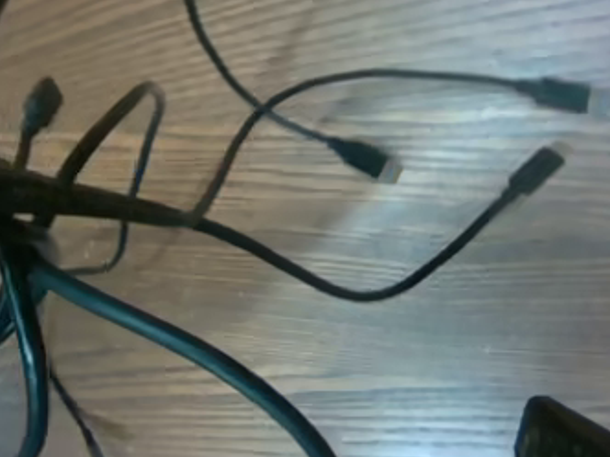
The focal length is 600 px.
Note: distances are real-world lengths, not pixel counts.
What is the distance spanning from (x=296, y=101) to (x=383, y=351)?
0.548 feet

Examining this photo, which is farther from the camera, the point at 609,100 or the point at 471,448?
the point at 471,448

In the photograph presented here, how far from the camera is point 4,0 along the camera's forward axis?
0.439 metres

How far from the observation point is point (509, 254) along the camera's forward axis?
35.4cm

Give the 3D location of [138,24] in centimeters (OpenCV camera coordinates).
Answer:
(-11.7, -14.4, 40.7)

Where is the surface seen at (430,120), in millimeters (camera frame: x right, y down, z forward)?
(73, -64, 357)

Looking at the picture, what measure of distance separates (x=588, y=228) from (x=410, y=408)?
0.490 ft

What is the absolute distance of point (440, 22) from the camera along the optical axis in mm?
349

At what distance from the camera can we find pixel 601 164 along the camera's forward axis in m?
0.334

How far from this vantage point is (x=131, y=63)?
41.2 cm

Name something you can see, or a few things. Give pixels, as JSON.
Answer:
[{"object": "thin black flexible cables", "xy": [17, 211]}]

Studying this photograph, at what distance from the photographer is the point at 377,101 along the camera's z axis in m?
0.365

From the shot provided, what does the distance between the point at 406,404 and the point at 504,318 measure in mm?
81

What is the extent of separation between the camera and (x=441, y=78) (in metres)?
0.352

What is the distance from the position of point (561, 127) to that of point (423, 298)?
0.124 meters

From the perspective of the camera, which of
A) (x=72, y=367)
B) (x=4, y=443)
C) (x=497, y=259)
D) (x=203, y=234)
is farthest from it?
(x=4, y=443)

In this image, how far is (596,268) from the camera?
34.2cm

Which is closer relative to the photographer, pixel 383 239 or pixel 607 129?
pixel 607 129
